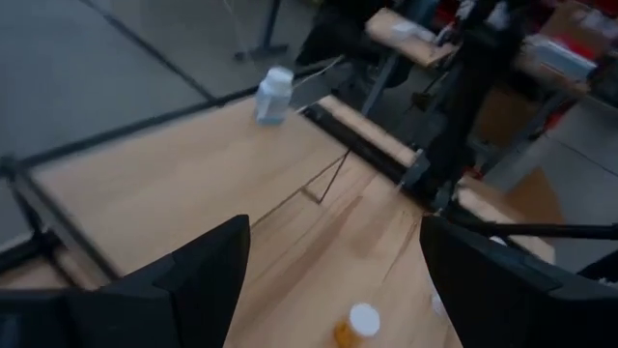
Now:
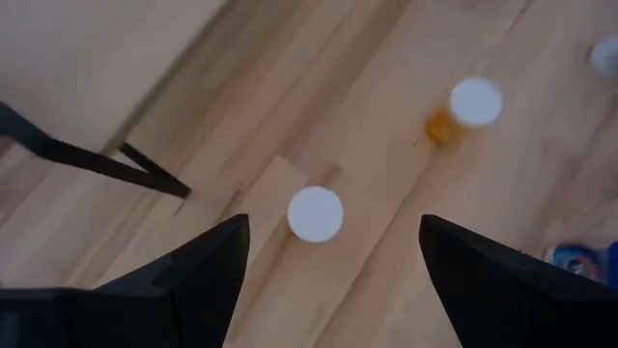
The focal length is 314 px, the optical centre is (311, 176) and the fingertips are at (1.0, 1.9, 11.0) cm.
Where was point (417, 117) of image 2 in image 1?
[328, 325]
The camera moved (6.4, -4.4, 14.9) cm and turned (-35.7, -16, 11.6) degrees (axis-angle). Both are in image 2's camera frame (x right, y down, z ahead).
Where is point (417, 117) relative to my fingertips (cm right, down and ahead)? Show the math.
In image 1: (328, 325)
Lens distortion: small, but there's too little parallax to triangulate reliably
Estimated depth: about 33.8 cm
Right of the camera = (x - centre x) * depth / focal length = (417 - 311) * 33.8 / 314 = 11.4 cm
Down from the camera = (y - centre y) * depth / focal length = (117 - 176) * 33.8 / 314 = -6.4 cm
From the fingertips = (right, down, depth) - fingertips = (11.4, -6.4, 33.8) - (1.0, 1.9, 11.0) = (10.4, -8.3, 22.8) cm
Is that point where the fingertips would close? no
